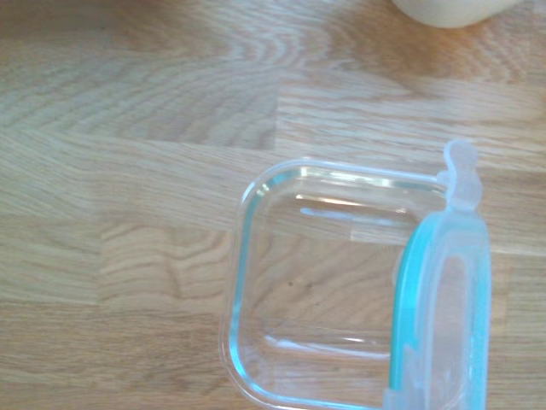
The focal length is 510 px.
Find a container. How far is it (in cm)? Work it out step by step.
Location: (359, 302)
Opposite edges: (232, 275), (490, 275)
Apparent span = 490 - 232 = 258 px
True span ~ 15.9 cm
Distance from the camera = focal length * true span / apparent span = 510 * 15.9 / 258 = 31.4 cm
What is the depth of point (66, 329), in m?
0.312
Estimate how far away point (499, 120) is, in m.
0.315
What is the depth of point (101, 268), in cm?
31.1
